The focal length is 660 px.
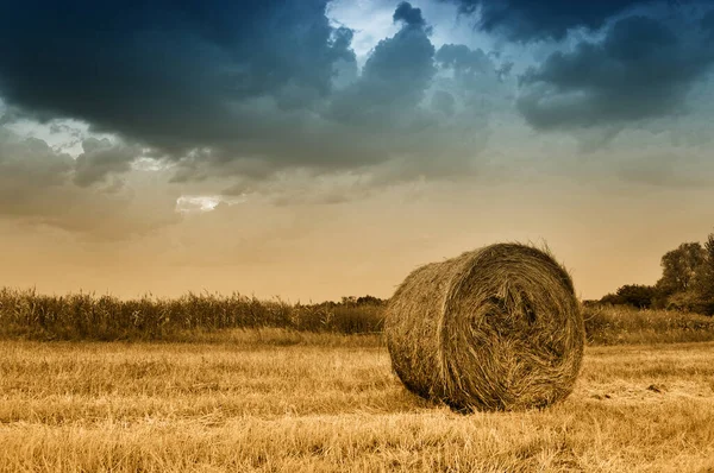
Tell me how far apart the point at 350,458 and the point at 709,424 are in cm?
397

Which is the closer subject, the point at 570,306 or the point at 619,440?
the point at 619,440

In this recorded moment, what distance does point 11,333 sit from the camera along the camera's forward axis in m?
19.5

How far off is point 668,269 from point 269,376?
59197mm

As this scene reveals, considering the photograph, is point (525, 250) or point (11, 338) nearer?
point (525, 250)

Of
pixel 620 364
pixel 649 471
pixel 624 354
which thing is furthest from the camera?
pixel 624 354

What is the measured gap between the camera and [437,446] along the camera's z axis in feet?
18.2

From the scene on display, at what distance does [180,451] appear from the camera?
5.13 meters

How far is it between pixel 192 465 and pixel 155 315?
60.9ft

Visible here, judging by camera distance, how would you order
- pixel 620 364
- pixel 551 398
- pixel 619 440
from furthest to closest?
pixel 620 364 → pixel 551 398 → pixel 619 440

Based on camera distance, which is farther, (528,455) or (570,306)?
(570,306)

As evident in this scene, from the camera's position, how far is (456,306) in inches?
337

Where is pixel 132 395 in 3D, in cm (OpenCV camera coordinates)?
(-298, 211, 884)

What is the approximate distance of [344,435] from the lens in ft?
18.6

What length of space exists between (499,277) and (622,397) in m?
2.56

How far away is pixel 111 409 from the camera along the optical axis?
24.7 feet

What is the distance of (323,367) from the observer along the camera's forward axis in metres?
12.0

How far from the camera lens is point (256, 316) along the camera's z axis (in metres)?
23.8

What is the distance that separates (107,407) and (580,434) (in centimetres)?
505

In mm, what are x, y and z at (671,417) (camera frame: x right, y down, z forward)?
(3425, 1974, 7230)

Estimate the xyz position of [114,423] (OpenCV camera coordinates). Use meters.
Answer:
(-2.44, 1.89, 6.70)

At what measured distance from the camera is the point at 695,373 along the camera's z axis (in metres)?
12.5

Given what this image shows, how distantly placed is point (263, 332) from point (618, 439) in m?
16.0
